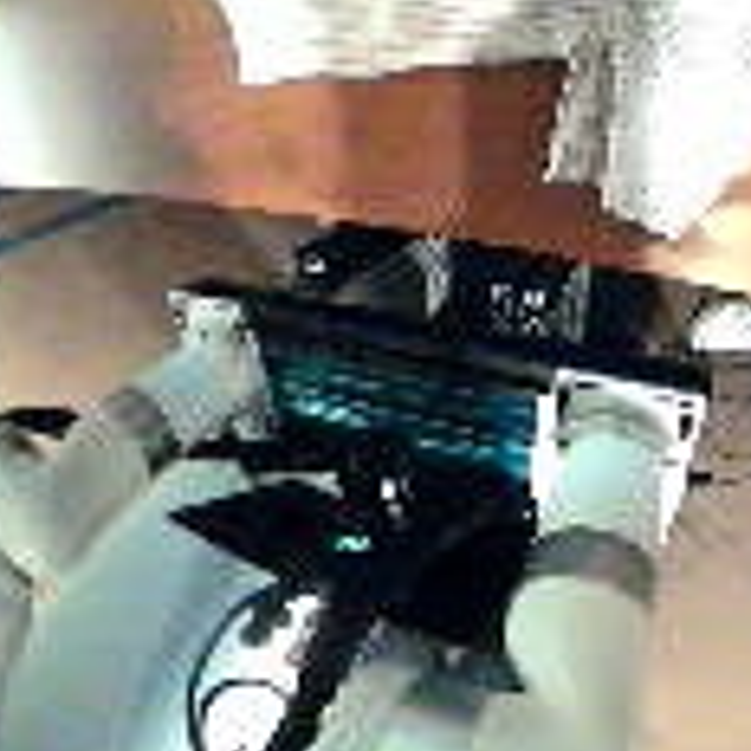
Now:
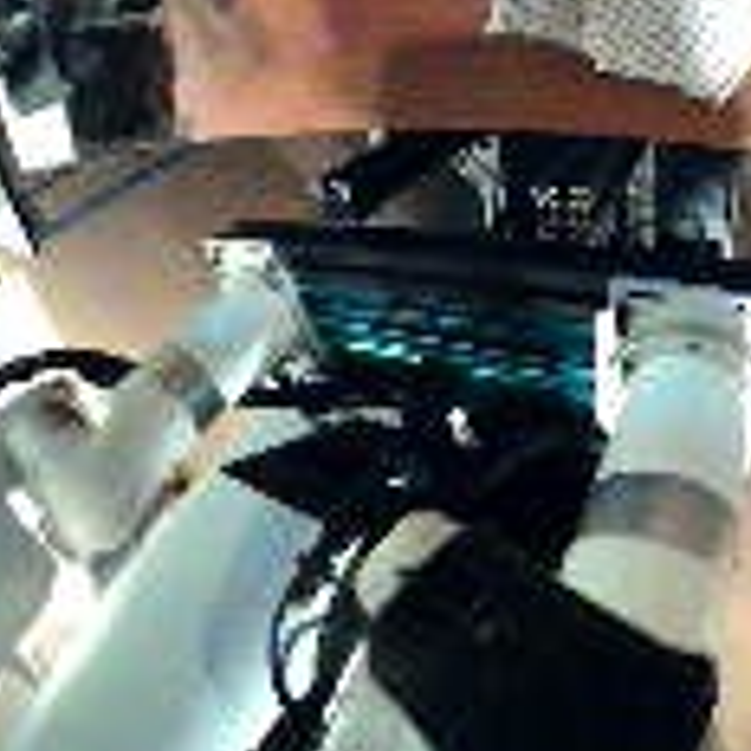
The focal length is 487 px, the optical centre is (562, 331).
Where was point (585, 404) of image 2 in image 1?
[523, 477]
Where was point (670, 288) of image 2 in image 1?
[605, 380]
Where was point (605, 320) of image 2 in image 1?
[546, 404]
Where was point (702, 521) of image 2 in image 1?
[626, 569]
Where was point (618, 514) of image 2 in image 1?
[557, 563]
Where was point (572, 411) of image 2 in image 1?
[511, 482]
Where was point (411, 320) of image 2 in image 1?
[364, 390]
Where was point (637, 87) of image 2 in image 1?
[593, 225]
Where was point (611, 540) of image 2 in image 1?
[552, 583]
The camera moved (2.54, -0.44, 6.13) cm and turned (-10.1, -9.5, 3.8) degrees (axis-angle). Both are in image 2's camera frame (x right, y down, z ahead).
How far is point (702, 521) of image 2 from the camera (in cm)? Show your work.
In image 1: (626, 569)
Lens distortion: too large to triangulate
Depth ≈ 23.9 cm
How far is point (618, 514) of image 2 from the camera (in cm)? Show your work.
In image 1: (557, 563)
Lens distortion: too large to triangulate
Depth ≈ 24.5 cm
